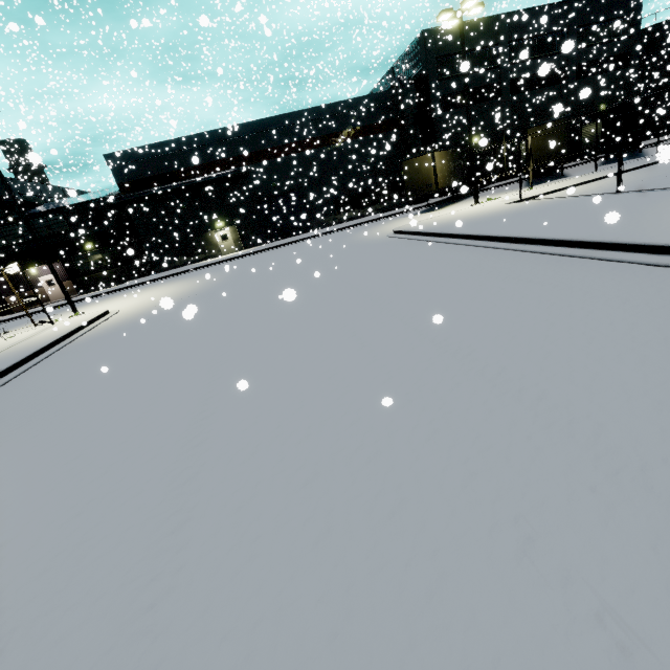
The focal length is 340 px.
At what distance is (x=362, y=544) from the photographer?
8.27ft

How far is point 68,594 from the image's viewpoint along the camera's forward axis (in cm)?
273

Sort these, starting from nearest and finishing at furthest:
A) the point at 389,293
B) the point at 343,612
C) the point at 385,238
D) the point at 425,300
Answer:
1. the point at 343,612
2. the point at 425,300
3. the point at 389,293
4. the point at 385,238

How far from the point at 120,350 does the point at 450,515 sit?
1012 cm

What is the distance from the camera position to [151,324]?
12172 mm

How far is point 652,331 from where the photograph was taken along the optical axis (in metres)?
4.15

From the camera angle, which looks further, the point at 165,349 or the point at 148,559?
the point at 165,349

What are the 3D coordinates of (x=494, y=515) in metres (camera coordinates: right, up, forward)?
(1.18, -1.33, 2.47)

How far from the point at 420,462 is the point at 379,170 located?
3744 cm

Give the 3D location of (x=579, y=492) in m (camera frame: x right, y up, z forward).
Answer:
(1.81, -1.16, 2.47)

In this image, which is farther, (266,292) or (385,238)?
(385,238)

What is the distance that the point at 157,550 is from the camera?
292 cm

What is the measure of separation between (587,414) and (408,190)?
25.9 m

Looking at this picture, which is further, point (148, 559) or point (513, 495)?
point (148, 559)

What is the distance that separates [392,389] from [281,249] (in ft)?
80.9

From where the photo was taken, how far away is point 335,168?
3441cm

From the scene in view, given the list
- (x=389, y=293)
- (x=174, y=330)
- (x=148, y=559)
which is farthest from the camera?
(x=174, y=330)

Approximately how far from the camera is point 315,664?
6.32ft

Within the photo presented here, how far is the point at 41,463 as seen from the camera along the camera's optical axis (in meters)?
4.81

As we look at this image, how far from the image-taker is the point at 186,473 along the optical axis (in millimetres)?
3779

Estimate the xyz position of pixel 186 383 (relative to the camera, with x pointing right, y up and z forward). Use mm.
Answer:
(-2755, -905, 6230)

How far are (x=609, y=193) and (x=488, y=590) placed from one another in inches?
650

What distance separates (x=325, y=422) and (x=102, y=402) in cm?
492
